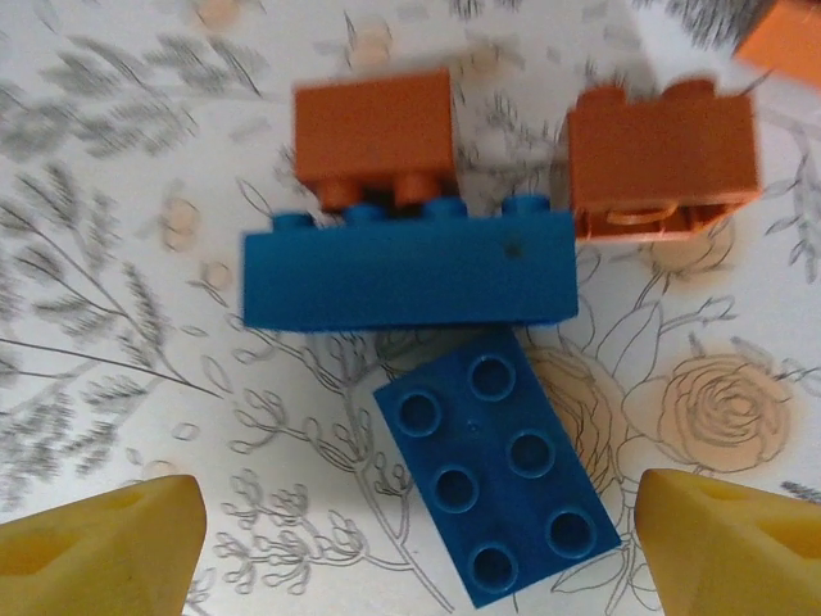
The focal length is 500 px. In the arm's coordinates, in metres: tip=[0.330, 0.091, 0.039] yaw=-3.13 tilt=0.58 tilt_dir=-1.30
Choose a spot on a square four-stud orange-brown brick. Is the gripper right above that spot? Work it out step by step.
Square four-stud orange-brown brick: pixel (377, 134)
Spot straight below the gripper: (424, 491)
Error right in the image ≈ -0.006 m
Error up in the image ≈ 0.068 m
Image right, in the arm's axes = (cos(yaw), sin(yaw)) = (cos(-3.13), sin(-3.13)) = (-1.000, -0.012)
Image up, in the arm's axes = (-sin(yaw), cos(yaw)) = (0.012, -1.000)
Move = error right * image right + error up * image up = -0.006 * (-1.000, -0.012) + 0.068 * (0.012, -1.000) = (0.007, -0.068) m
Goal = tip + move = (0.330, 0.091) + (0.007, -0.068) = (0.337, 0.023) m
Distance to move = sqrt(0.007^2 + (-0.068)^2) = 0.068 m
Lined up (within 0.02 m)? 0.068 >= 0.02, so no
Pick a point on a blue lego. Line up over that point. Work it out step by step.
Blue lego: pixel (508, 494)
Spot straight below the gripper: (424, 491)
Error right in the image ≈ 0.016 m
Error up in the image ≈ -0.001 m
Image right, in the arm's axes = (cos(yaw), sin(yaw)) = (cos(-3.13), sin(-3.13)) = (-1.000, -0.012)
Image up, in the arm's axes = (-sin(yaw), cos(yaw)) = (0.012, -1.000)
Move = error right * image right + error up * image up = 0.016 * (-1.000, -0.012) + (-0.001) * (0.012, -1.000) = (-0.016, 0.001) m
Goal = tip + move = (0.330, 0.091) + (-0.016, 0.001) = (0.314, 0.092) m
Distance to move = sqrt((-0.016)^2 + 0.001^2) = 0.016 m
Lined up already (within 0.02 m)? 0.016 < 0.02, so yes
